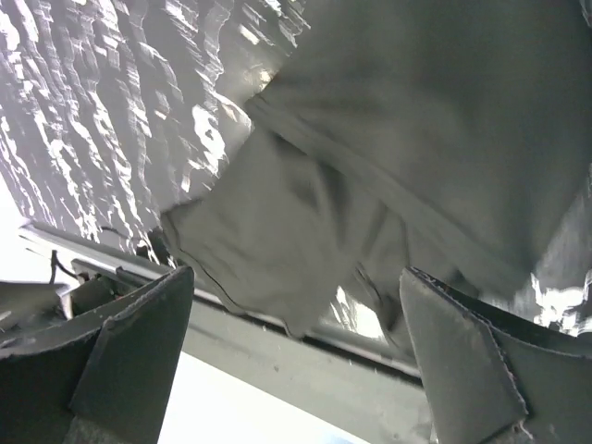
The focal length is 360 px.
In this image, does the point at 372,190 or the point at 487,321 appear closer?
the point at 487,321

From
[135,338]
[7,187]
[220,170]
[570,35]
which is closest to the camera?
[135,338]

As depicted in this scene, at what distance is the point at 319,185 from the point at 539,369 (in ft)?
0.707

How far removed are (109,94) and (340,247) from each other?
0.971ft

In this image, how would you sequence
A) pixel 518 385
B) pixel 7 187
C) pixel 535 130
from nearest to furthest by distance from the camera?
pixel 518 385
pixel 535 130
pixel 7 187

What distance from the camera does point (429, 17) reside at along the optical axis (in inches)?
8.01

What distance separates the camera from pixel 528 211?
0.221 meters

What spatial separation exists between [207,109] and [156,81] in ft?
0.210

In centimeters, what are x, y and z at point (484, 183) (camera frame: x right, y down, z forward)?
(11.7, -2.7, 22.7)

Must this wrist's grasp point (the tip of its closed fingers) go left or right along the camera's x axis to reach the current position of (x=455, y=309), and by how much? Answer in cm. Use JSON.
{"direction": "right", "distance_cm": 4.4}

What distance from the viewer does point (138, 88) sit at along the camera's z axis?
35.5cm

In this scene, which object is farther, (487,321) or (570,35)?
(570,35)

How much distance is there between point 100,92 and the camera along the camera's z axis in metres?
0.389

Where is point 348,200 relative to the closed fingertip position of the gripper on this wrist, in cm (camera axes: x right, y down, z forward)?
(3.8, -3.8, 11.9)

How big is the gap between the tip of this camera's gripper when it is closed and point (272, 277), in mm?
227

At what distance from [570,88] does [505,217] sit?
0.080 metres

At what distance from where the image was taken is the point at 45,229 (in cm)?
64.4

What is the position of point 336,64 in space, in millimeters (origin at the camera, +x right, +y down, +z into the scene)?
(25, -109, 243)

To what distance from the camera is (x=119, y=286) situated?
57.4 cm

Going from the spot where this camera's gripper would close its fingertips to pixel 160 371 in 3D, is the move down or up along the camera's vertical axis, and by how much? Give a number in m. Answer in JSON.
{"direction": "down", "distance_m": 0.026}

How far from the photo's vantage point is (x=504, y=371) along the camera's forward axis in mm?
74

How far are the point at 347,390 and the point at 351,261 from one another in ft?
0.557

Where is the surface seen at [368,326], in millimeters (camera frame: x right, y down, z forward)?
(64, 92, 334)

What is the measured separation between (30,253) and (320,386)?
26.23 inches

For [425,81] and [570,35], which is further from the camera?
[425,81]

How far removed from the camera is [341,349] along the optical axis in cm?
37.3

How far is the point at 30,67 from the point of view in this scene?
441mm
